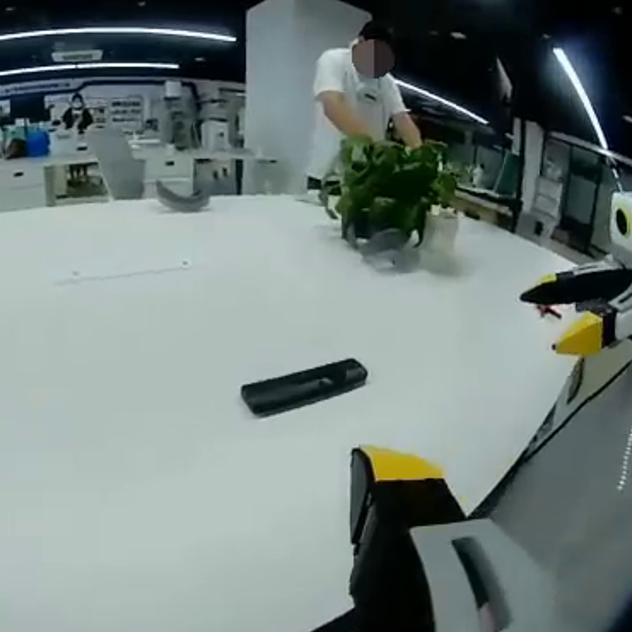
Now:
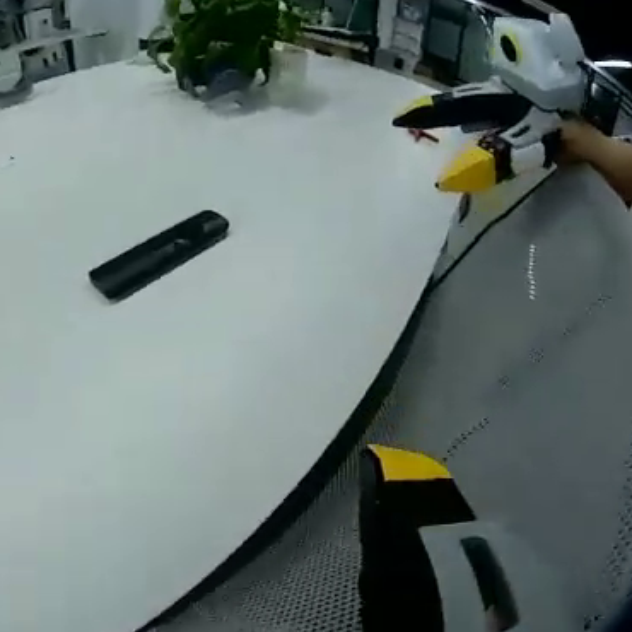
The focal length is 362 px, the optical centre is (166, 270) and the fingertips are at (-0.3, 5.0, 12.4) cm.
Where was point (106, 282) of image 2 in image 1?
[255, 399]
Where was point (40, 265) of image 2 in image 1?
[196, 367]
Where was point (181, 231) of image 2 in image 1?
[327, 372]
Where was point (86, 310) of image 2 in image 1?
[232, 418]
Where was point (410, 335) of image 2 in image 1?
[494, 500]
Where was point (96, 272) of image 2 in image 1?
[247, 388]
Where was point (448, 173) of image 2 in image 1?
[564, 335]
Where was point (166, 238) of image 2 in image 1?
[313, 374]
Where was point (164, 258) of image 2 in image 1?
[309, 391]
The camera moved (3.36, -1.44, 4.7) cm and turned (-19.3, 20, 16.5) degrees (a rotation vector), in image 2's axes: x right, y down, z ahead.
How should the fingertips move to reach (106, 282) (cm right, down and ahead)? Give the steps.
In image 1: (255, 399)
Lens distortion: too large to triangulate
Estimated depth ≈ 31.0 cm
Right of the camera = (x − centre x) × depth ÷ focal length = (106 − 166) × 31.0 ÷ 362 = -5.1 cm
Down from the camera = (y − centre y) × depth ÷ focal length = (282 − 270) × 31.0 ÷ 362 = 1.0 cm
Offset = (right, down, depth) − fingertips = (-5.1, 1.0, 31.0) − (-0.3, 5.0, 12.4) = (-4.8, -4.0, 18.6) cm
Would closing now pinch that exact spot? no
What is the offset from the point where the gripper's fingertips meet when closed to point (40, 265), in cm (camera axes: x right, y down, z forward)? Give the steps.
In image 1: (196, 367)
Lens distortion: too large to triangulate
Estimated depth ≈ 34.9 cm
Right of the camera ≈ -12.8 cm
Down from the camera ≈ -0.5 cm
Offset = (right, down, depth) − fingertips = (-12.8, -0.5, 34.9) − (-0.3, 5.0, 12.4) = (-12.5, -5.5, 22.5) cm
Would closing now pinch that exact spot? no
